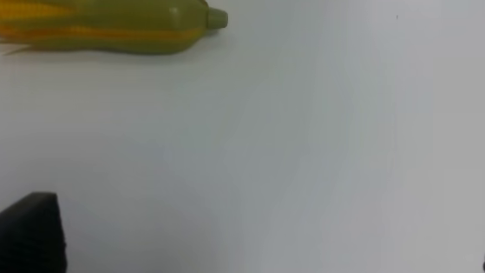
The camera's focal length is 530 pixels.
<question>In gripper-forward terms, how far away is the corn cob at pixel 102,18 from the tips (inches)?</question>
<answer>That'd be 11.0 in.</answer>
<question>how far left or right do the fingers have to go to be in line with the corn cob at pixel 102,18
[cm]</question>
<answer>Maybe 11.3 cm to the left.</answer>
